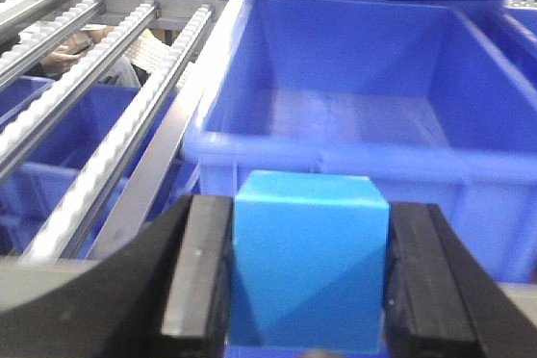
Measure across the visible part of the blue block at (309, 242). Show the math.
Physical size ~ 3.9 cm
Endpoints: (304, 348), (313, 176)
Size in the image = sqrt((313 - 304)**2 + (348 - 176)**2) = 172 px
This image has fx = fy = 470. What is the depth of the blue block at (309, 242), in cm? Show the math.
Depth = focal length * physical size / size in the image = 470 * 3.9 / 172 = 10.7 cm
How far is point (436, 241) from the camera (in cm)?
9.7
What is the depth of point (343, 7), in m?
0.758
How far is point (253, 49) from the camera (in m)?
0.712
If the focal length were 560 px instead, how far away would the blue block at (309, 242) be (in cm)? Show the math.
Depth = focal length * physical size / size in the image = 560 * 3.9 / 172 = 12.7 cm
